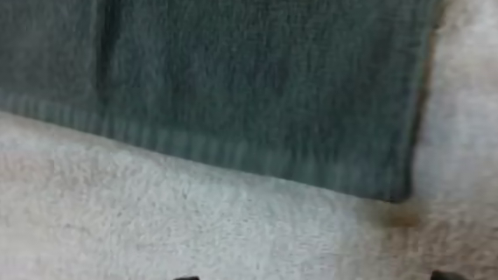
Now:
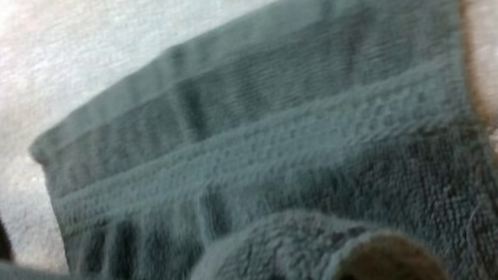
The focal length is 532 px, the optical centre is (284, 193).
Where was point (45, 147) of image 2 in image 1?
out of view
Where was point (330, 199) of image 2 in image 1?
out of view
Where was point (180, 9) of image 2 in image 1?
out of view
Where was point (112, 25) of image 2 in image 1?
out of view
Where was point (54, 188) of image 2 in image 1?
out of view
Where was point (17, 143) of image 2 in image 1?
out of view
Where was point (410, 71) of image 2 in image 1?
out of view
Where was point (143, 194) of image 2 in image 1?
out of view
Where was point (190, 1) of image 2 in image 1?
out of view
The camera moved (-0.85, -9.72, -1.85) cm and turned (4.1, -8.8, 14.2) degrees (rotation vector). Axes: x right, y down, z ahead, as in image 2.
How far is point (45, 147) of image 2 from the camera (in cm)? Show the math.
Match in image 1: out of view, so can't triangulate
Depth ≈ 37.3 cm
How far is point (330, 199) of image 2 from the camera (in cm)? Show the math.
Match in image 1: out of view, so can't triangulate
Depth ≈ 25.0 cm
